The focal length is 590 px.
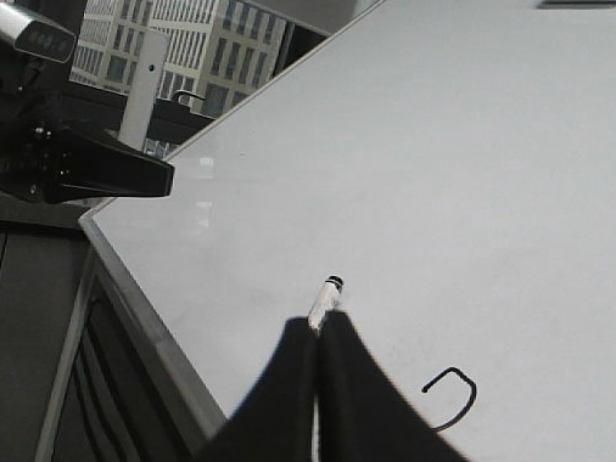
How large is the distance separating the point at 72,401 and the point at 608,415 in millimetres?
791

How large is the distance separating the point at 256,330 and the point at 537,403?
9.52 inches

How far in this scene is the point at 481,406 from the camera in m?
0.362

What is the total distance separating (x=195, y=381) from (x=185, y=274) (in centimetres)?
16.4

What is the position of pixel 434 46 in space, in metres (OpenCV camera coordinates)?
(0.167, -0.245, 0.776)

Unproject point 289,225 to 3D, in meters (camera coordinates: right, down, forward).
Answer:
(-0.019, -0.006, 0.616)

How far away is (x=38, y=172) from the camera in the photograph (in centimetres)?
37.4

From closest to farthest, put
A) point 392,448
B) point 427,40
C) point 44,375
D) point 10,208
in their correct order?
point 392,448, point 427,40, point 10,208, point 44,375

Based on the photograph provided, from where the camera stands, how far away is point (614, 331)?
358mm

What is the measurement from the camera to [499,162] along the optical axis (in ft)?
1.733

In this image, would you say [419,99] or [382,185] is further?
[419,99]

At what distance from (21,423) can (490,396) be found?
0.921 metres

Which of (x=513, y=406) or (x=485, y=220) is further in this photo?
(x=485, y=220)

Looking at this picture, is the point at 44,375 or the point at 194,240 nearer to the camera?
the point at 194,240

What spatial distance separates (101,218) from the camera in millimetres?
868

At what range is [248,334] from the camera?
1.681 feet

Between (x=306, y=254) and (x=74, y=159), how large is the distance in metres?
0.246

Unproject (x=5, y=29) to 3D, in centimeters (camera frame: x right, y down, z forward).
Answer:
(-18.4, -12.3, 36.4)

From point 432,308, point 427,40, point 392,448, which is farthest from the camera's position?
point 427,40

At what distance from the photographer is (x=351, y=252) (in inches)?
20.92

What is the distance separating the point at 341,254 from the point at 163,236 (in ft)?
0.935

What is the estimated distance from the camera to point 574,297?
38.8 cm

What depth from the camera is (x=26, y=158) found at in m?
0.368
